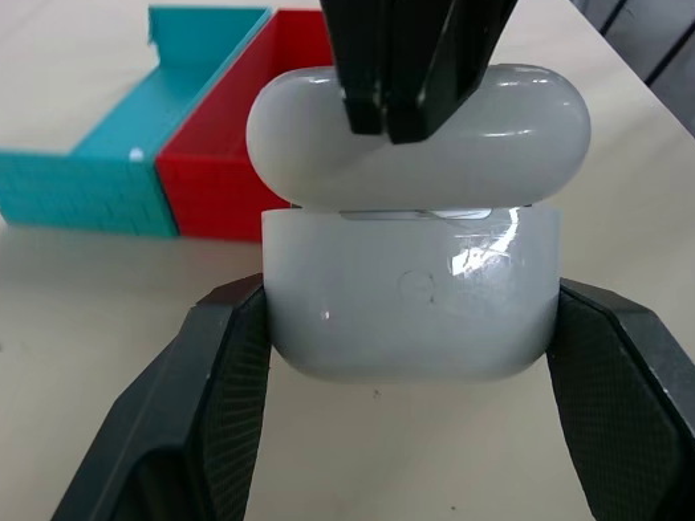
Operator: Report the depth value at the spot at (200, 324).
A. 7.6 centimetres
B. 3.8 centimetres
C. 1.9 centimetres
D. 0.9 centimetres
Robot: A.
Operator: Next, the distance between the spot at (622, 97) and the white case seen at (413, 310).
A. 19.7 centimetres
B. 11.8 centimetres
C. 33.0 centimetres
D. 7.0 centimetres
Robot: C.
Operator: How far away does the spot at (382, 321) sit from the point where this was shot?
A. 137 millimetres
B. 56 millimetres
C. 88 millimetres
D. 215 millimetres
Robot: C.
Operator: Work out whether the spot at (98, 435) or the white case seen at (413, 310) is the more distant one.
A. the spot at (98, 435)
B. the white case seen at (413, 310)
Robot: B.
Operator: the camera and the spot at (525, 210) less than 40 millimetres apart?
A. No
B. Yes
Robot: A.
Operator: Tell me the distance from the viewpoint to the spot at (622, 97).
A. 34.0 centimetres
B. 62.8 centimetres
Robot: A.
